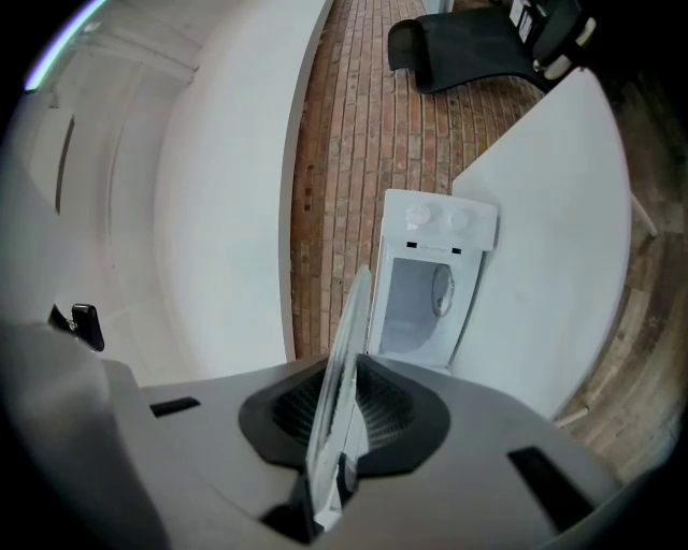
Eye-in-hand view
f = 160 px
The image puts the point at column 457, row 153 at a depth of 20 in.
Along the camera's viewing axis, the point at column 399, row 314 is 25 in out.
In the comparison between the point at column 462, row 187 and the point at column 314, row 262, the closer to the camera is the point at column 462, row 187.
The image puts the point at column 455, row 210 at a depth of 11 in.
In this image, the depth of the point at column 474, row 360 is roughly 11 in.
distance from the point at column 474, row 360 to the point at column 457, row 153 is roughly 29 in
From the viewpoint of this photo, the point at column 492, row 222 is 10 in away.
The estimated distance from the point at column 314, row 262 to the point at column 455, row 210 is 25 in.
